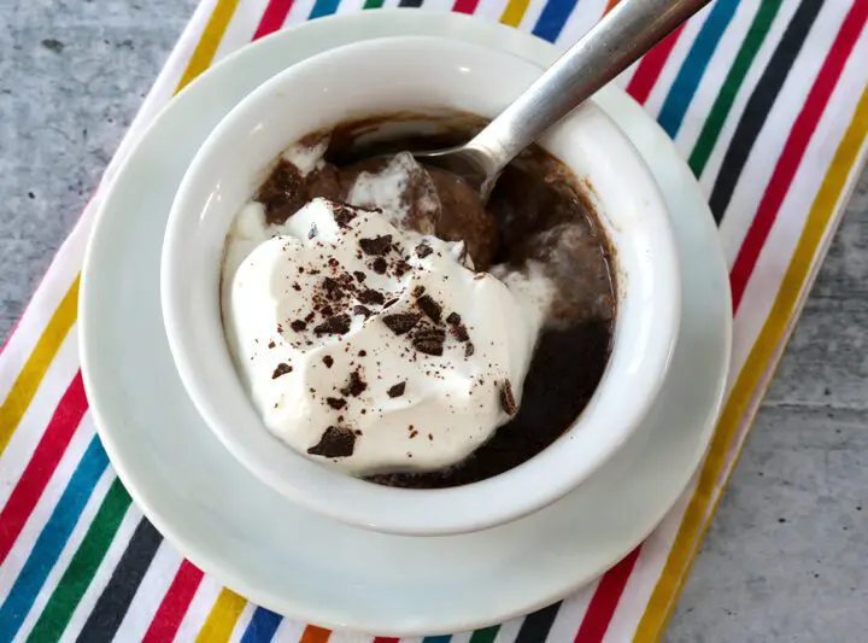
How far does the camera sit from the chocolate pudding, in inches?
14.4 inches
I want to know how far the white saucer is from the camera. Give it in inches.
14.1 inches
Along the viewing direction, how far away is the whipped cream dollop, in inches?
13.0 inches
More than 6 inches between the camera and point (x=422, y=276)? Yes or no?
yes
What is the direct line distance between point (x=197, y=496) and point (x=422, y=276), in inches?
3.0 inches
dist the chocolate pudding at (x=497, y=247) to the white saucer at (x=326, y=547), in inches?
3.2 inches
Say the depth of point (x=197, y=496). Give it in inches.
14.1 inches
